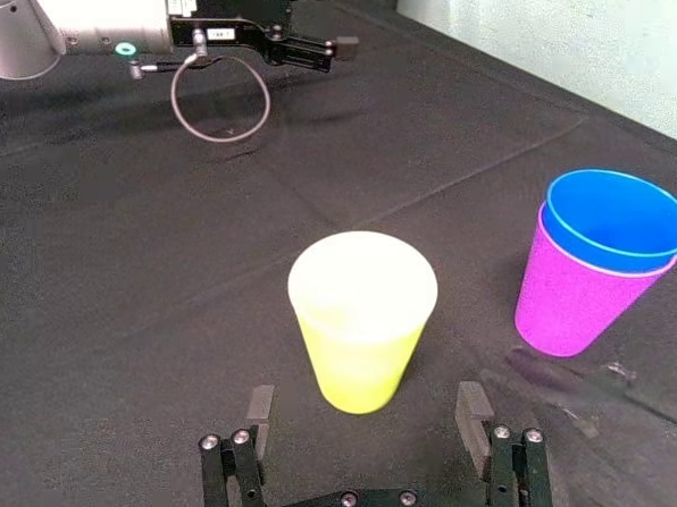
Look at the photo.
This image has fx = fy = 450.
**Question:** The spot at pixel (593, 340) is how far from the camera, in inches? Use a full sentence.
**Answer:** The range from the camera to the spot at pixel (593, 340) is 10.6 in.

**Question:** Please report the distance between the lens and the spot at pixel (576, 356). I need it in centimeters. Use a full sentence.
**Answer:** Measured from the camera, the spot at pixel (576, 356) is 26.0 cm away.

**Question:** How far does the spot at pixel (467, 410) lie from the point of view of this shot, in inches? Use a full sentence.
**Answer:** The spot at pixel (467, 410) has a depth from the camera of 6.5 in.

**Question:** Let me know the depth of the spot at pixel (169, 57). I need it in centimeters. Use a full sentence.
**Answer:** The spot at pixel (169, 57) appears at a camera distance of 41.9 cm.

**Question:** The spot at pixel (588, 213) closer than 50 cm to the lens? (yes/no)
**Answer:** Yes.

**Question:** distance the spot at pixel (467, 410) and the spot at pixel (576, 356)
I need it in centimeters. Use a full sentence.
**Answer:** The direct distance between the spot at pixel (467, 410) and the spot at pixel (576, 356) works out to 13.3 cm.

